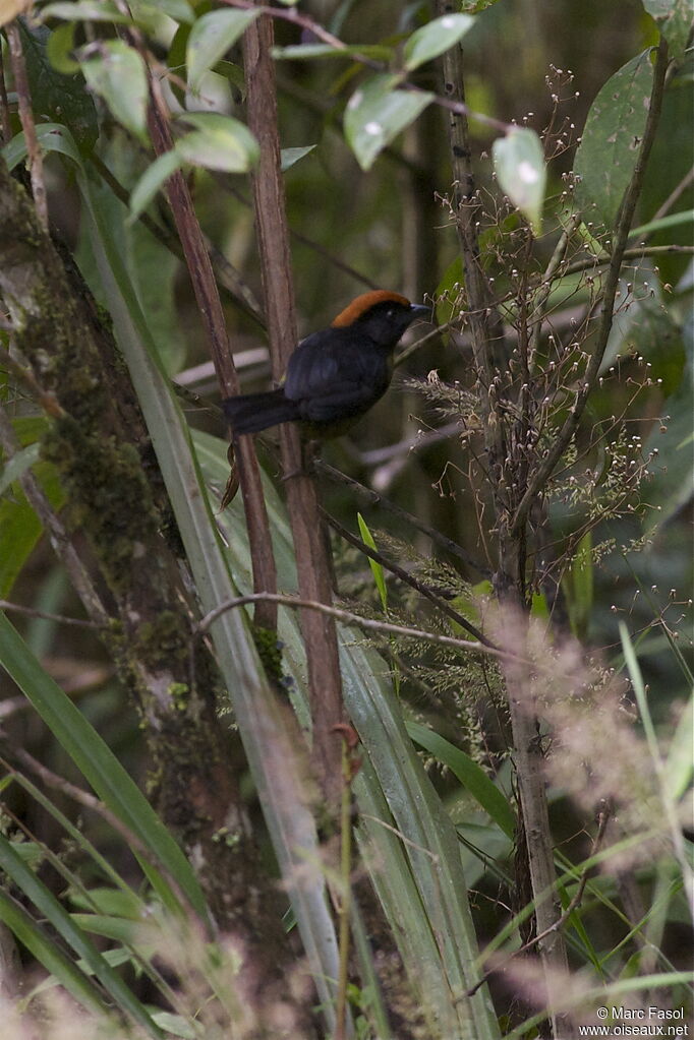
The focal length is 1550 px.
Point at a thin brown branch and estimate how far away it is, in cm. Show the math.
Position in the image: (220, 355)
Edge pixels: (153, 76), (274, 625)
Apparent size = √((274 − 153)² + (625 − 76)²) = 562 px
Real size ≈ 36.6 cm
Distance = focal length × real size ÷ apparent size = 1550 × 36.6 ÷ 562 = 100.9 cm
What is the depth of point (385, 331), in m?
1.37
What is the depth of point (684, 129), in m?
1.47
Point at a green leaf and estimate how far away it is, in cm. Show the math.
Position in the image: (613, 141)
Edge pixels: (590, 221), (648, 48)
Apparent size = √((648 − 590)² + (221 − 48)²) = 182 px
Real size ≈ 12.1 cm
Distance = focal length × real size ÷ apparent size = 1550 × 12.1 ÷ 182 = 103.0 cm
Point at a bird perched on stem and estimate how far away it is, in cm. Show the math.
Position in the image: (332, 370)
Edge pixels: (236, 433), (417, 304)
Apparent size = √((417 − 236)² + (433 − 304)²) = 222 px
Real size ≈ 17.9 cm
Distance = focal length × real size ÷ apparent size = 1550 × 17.9 ÷ 222 = 125.0 cm
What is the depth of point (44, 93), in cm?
118.5
